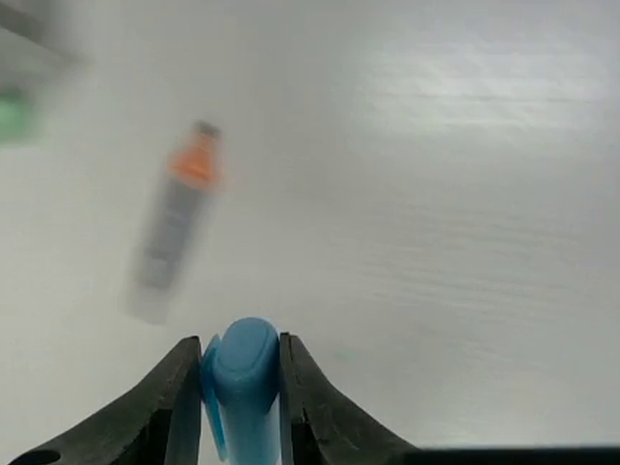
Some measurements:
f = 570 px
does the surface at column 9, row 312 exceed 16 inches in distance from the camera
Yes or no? no
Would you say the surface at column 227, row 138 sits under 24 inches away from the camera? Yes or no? yes
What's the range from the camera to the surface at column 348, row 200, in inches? 10.6 inches
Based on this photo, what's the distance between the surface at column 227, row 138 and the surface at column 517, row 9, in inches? 5.5 inches
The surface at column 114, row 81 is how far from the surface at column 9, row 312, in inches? 5.6 inches
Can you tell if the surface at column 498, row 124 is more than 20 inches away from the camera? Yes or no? no
